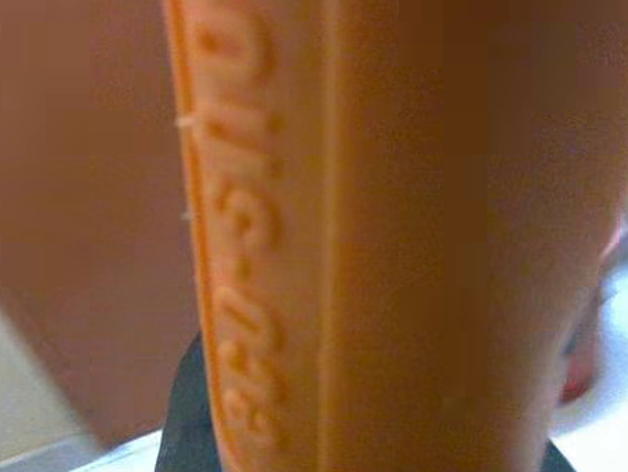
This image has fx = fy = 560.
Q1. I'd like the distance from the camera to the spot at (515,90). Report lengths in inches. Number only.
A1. 1.8

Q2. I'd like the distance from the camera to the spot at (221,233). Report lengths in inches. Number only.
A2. 2.3

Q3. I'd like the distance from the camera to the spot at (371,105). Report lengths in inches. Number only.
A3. 1.8

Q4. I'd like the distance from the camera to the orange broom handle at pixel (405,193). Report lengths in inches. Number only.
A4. 1.9

